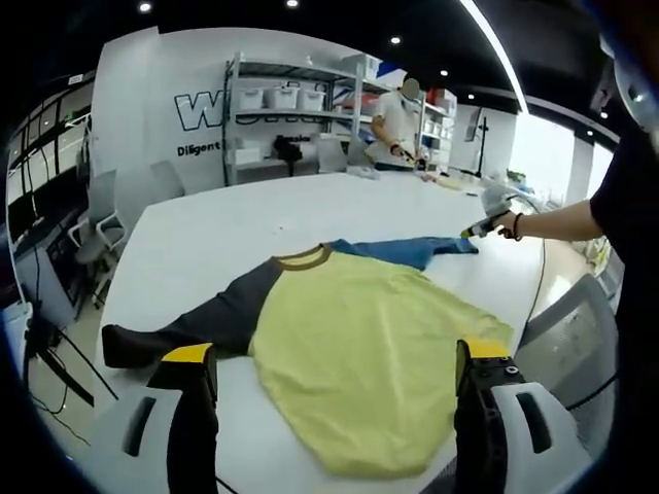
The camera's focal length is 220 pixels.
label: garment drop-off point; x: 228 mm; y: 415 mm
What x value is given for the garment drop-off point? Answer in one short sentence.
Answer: The x value given is 228 mm.
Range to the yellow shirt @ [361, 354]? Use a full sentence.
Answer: Along the camera's viewing axis, the yellow shirt @ [361, 354] is 0.257 metres out.
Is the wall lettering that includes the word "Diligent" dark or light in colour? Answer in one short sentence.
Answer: The lettering is dark.
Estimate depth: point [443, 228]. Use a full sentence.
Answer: In camera coordinates, point [443, 228] has a depth of 0.653 metres.
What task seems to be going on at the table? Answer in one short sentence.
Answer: A garment seems to be laid out flat to be folded.
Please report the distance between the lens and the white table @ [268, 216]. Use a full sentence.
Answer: By my estimate, the white table @ [268, 216] is 0.648 metres from the camera.
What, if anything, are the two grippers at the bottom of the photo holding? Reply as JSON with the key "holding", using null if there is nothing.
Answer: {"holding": null}
